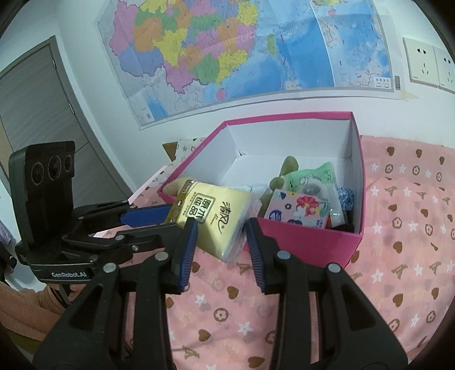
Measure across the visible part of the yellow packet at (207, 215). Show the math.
Actual span ≈ 4.9 cm
Edges: (200, 248), (214, 185)
Apparent span = √((214 - 200)² + (248 - 185)²) = 65 px
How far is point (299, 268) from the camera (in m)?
0.064
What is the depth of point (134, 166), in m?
1.140
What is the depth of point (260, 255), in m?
0.078
